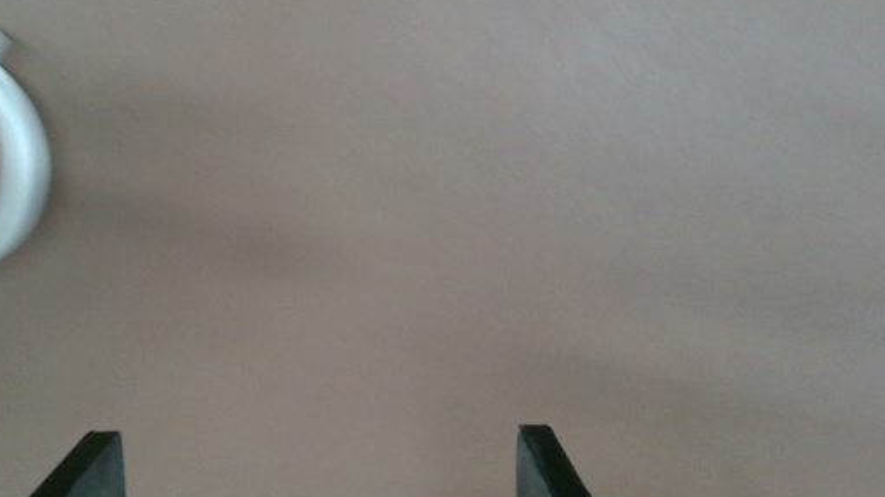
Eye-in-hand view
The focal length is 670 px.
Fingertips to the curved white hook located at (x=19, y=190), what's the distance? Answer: 335 mm
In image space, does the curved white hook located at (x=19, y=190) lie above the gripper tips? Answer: yes
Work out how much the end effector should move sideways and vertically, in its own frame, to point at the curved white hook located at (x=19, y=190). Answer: left 209 mm, then up 39 mm
